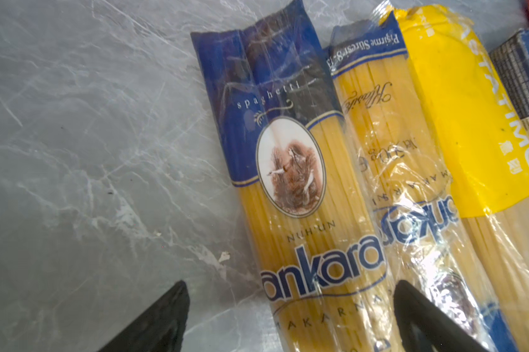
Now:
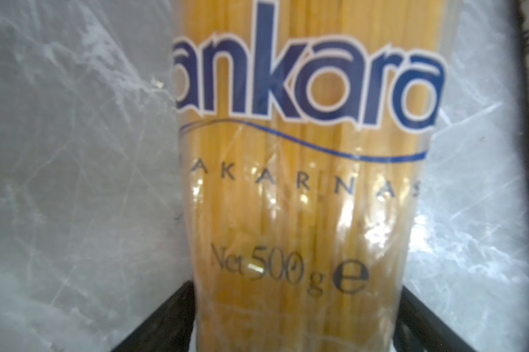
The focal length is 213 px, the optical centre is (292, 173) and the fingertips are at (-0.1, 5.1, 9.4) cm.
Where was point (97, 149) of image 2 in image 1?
[112, 277]
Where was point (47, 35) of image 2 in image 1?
[96, 213]
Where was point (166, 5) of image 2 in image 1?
[167, 193]
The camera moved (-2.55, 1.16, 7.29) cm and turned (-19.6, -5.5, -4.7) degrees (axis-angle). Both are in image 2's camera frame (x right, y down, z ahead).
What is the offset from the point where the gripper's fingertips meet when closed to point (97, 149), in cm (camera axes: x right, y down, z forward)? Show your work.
Match in image 1: (112, 277)
Lens distortion: small
Corrected for the turn = (112, 277) rotated by (19.6, 5.5, 4.7) degrees = (153, 181)
Parallax in x = 153 - 97 = 56 px
Pixels from centre = 153 - 292 = -139 px
Depth = (focal length · move right - pixels from centre · move ahead) / parallax = (213 · (-2.55) - (-139) · 7.29) / 56 = (-543.15 - (-1013.31)) / 56 = 470.16 / 56 = 8.4 cm
Right of the camera = (x - centre x) · depth / focal length = (97 - 292) · 8.4 / 213 = -7.7 cm
Down from the camera = (y - centre y) · depth / focal length = (149 - 173) · 8.4 / 213 = -0.9 cm
Offset = (right, down, depth) - fingertips = (-7.7, -0.9, 8.4) - (-0.1, 5.1, 9.4) = (-7.6, -6.0, -1.0) cm
If I closed now, would that point be between the fingertips? no
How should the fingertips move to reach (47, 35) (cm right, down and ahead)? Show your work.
Match in image 1: (96, 213)
Lens distortion: small, but non-square pixels can throw off triangulation
Depth by eye ≈ 7.7 cm
Right of the camera ≈ -8.9 cm
Down from the camera ≈ -4.7 cm
Offset = (right, down, depth) - fingertips = (-8.9, -4.7, 7.7) - (-0.1, 5.1, 9.4) = (-8.8, -9.8, -1.7) cm
If I closed now, would that point be between the fingertips? no
